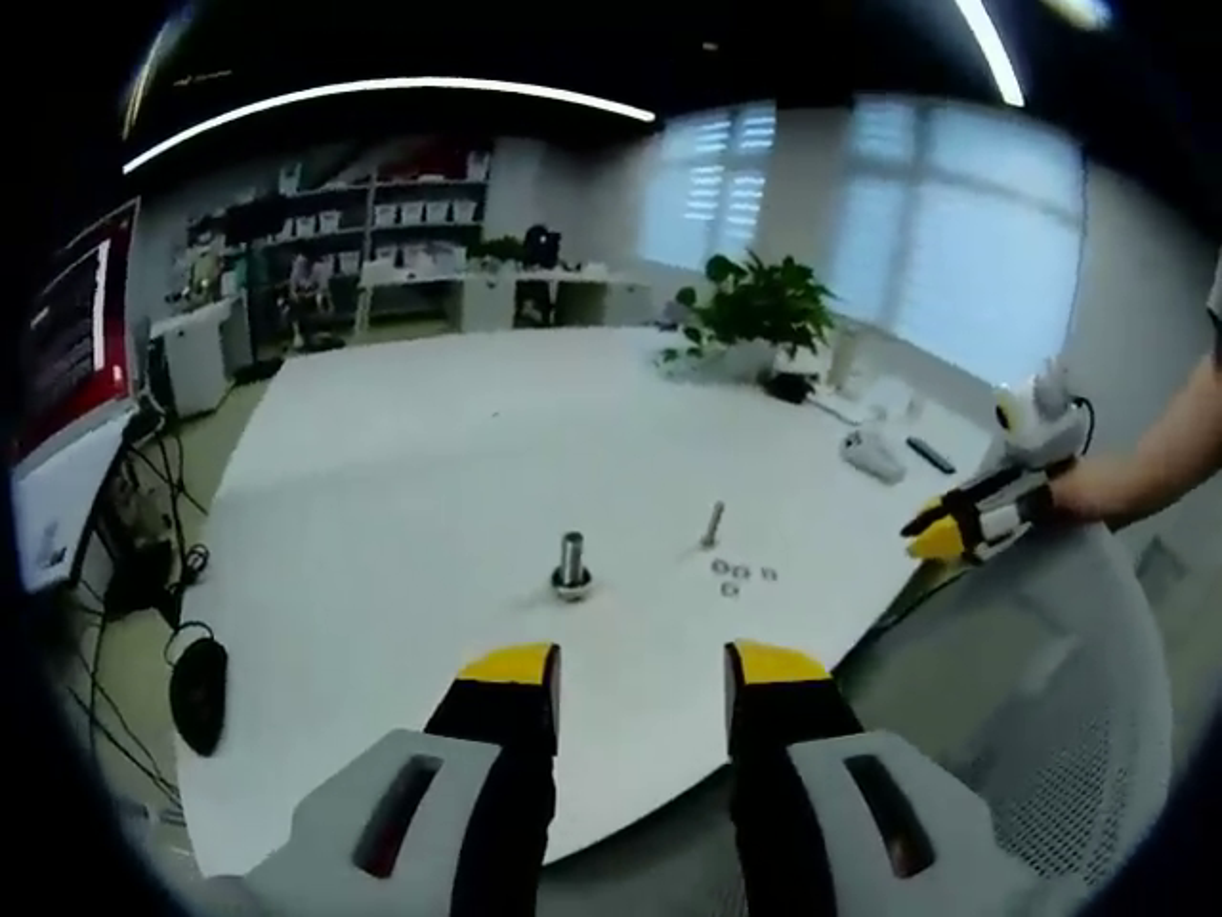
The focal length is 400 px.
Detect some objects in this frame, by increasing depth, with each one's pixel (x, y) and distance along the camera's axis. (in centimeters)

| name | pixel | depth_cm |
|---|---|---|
| large metal bolt | [571, 579] | 34.5 |
| green potted plant | [755, 310] | 91.9 |
| white cabinet | [487, 300] | 268.2 |
| green potted plant | [495, 253] | 293.8 |
| white cabinet | [627, 304] | 355.2 |

